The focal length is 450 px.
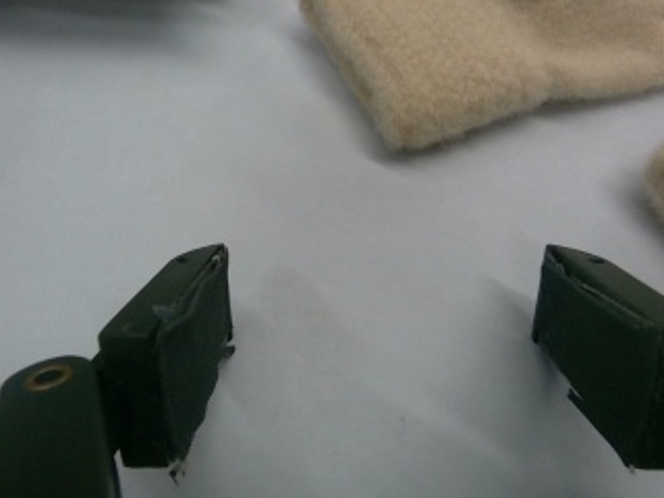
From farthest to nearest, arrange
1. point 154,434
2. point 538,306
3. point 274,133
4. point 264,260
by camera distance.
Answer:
point 274,133 > point 264,260 > point 538,306 > point 154,434

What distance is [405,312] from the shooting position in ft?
0.351

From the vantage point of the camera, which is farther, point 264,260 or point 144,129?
point 144,129

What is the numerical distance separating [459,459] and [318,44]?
13.3 centimetres

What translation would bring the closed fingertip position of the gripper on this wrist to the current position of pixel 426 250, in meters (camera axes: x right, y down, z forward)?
(0.012, -0.008, 0.003)

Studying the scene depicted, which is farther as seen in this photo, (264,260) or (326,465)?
(264,260)

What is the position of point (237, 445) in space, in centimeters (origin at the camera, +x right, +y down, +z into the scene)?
(-2.0, 4.1, 9.4)

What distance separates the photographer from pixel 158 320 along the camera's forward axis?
0.065 meters

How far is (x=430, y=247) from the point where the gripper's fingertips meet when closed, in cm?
1.6

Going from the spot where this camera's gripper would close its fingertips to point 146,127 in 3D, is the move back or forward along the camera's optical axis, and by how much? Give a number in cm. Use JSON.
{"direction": "forward", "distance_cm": 2.6}

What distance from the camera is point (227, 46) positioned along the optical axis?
15.5 centimetres

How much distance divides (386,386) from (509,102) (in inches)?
3.33

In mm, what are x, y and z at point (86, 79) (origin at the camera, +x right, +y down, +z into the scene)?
(-80, -55, 149)

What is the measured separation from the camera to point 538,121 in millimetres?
135

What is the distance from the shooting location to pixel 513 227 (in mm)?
118

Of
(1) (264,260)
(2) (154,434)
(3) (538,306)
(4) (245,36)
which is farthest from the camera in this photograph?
(4) (245,36)

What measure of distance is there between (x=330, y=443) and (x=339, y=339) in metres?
0.022

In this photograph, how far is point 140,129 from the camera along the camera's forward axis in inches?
5.42

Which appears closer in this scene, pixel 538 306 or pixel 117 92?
pixel 538 306

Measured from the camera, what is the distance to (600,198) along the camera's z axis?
0.122m

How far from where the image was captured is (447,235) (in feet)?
0.384

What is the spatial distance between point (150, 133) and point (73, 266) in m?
0.046

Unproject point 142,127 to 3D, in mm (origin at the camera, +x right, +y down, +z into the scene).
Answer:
(-57, -37, 138)

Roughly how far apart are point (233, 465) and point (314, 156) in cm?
8.2

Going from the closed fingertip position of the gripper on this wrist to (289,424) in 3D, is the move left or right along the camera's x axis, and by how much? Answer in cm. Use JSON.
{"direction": "left", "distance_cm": 2.1}

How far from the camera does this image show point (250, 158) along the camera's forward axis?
0.131 m

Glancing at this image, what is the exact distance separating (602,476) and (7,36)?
0.723ft
